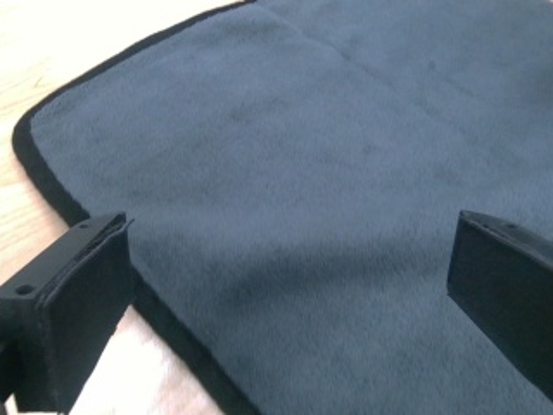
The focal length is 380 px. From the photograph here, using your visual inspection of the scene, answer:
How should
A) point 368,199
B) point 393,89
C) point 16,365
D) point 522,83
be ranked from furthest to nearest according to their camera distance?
point 522,83
point 393,89
point 368,199
point 16,365

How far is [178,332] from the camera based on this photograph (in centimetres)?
14.7

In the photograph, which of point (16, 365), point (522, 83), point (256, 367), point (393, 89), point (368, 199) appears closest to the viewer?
point (16, 365)

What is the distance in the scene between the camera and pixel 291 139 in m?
0.210

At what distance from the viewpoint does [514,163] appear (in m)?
0.219

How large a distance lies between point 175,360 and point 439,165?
0.549 feet

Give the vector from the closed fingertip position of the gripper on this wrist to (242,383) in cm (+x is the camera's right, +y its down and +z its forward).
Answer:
(-1.4, 5.9, 2.8)

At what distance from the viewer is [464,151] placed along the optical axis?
0.219 m

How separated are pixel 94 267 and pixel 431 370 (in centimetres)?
13.7

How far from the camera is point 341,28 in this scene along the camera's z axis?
0.272 meters

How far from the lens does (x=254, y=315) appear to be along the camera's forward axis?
0.157 metres

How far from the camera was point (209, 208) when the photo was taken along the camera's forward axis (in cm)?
18.1

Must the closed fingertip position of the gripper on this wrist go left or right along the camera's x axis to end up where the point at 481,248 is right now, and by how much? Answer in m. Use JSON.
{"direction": "right", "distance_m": 0.046}

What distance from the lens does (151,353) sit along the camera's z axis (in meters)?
0.143

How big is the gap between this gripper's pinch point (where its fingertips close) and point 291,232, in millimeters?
66

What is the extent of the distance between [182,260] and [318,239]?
0.064 meters

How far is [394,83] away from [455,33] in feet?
0.292

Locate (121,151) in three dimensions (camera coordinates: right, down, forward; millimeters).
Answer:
(-82, -30, 193)

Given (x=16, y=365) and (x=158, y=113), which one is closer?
(x=16, y=365)

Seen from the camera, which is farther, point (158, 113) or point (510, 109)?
point (510, 109)

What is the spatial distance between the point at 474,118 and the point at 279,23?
0.479 feet

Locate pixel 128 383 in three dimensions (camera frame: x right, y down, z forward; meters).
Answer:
(-0.056, 0.066, 0.137)

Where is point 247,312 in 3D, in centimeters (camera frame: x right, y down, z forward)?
(-1.2, 4.4, 15.7)

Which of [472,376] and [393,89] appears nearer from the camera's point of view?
[472,376]

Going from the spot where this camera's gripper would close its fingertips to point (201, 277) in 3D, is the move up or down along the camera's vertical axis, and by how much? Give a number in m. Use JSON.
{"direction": "down", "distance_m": 0.023}

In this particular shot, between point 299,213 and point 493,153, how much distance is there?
12.2cm

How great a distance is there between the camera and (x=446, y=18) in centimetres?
29.8
